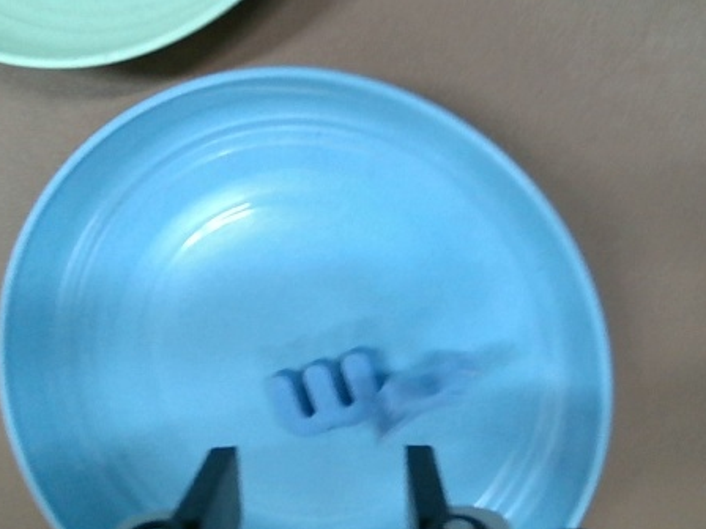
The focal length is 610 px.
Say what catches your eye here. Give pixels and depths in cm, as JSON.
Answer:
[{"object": "round blue plastic plate", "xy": [137, 282], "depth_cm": 21.2}]

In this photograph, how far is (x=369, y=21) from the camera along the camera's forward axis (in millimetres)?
197

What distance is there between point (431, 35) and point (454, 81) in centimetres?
1.7

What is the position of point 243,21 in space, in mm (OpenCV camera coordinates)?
(-37, -82, 203)

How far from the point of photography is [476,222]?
187mm

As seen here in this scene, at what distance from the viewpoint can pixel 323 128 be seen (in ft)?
0.62

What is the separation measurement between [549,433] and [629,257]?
62 mm

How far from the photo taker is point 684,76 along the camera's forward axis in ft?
0.61

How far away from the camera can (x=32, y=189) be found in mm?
225

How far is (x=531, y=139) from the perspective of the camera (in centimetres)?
19.5

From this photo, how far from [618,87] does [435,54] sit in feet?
0.19

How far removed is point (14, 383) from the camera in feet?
0.68

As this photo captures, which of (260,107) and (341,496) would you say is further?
(341,496)

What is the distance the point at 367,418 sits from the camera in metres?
0.20

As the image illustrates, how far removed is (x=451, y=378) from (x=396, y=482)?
4.3 cm

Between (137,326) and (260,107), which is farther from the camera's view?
(137,326)

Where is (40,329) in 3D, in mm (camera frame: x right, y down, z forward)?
(-106, 22, 208)
